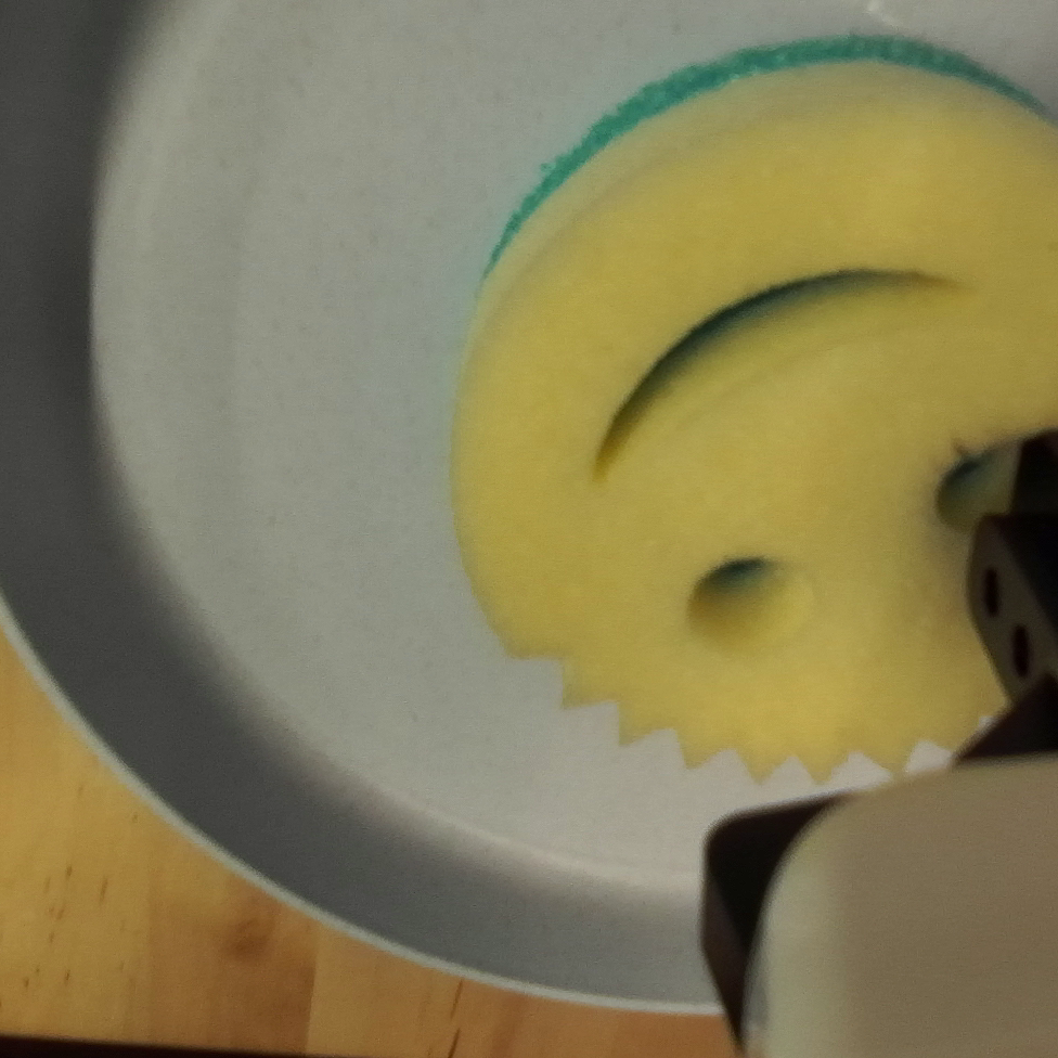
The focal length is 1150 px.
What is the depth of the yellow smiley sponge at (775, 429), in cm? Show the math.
Real size ≈ 9.5 cm
Edges: (608, 699), (994, 78)
Size in pixels = √((994 − 608)² + (699 − 78)²) = 731 px
Distance = focal length × real size / size in pixels = 1150 × 9.5 / 731 = 14.9 cm
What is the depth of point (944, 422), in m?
0.144
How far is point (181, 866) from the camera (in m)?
0.235
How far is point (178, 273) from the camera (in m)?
0.167
